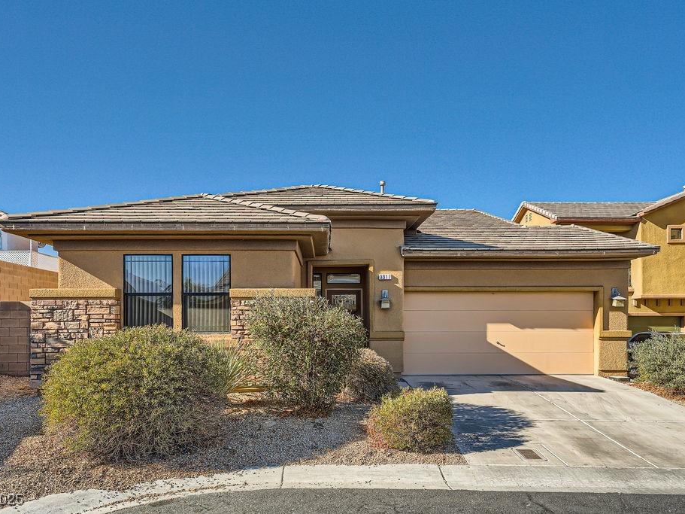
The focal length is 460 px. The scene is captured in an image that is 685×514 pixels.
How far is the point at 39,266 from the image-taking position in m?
20.1

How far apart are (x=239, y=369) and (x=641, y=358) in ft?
29.3

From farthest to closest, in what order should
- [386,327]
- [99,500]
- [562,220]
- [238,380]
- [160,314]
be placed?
1. [562,220]
2. [386,327]
3. [160,314]
4. [238,380]
5. [99,500]

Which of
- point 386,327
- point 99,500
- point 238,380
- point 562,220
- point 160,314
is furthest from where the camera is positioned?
point 562,220

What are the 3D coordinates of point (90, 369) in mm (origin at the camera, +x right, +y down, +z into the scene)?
(-3074, 1367, 5568)

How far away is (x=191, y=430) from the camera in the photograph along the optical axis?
580 centimetres

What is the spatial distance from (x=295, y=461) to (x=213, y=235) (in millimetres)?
4771

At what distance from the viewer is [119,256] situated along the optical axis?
8850 mm

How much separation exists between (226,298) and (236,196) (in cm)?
341

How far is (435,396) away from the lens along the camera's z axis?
6160 mm

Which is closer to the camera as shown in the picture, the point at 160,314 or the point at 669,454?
the point at 669,454

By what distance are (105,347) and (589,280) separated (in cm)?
1106

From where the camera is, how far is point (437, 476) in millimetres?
5288

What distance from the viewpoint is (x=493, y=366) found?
11.7 m

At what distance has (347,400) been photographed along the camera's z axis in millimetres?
8243

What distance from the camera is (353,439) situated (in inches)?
247

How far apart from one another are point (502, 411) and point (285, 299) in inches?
172

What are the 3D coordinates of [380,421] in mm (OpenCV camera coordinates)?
(512, 2192, 6124)

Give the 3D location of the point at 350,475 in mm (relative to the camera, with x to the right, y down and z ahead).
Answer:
(86, 2513, 5258)

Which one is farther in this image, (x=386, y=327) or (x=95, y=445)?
(x=386, y=327)

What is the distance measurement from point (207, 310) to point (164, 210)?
85.0 inches

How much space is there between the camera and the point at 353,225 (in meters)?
11.6

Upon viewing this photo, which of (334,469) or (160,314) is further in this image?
(160,314)
